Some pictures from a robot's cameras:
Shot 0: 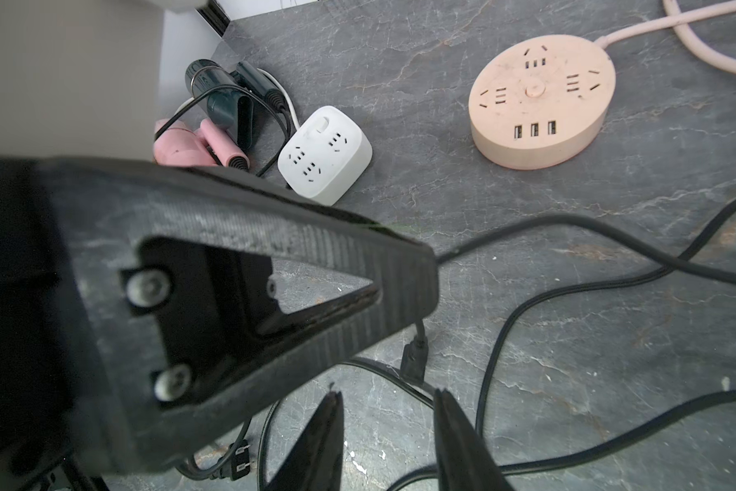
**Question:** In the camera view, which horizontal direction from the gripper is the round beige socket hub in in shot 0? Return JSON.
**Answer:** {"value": "right"}

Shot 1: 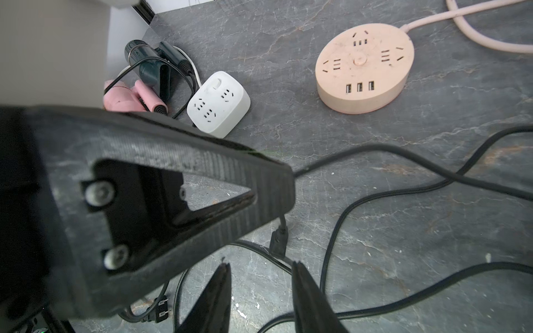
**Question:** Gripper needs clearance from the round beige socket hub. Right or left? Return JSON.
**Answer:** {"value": "left"}

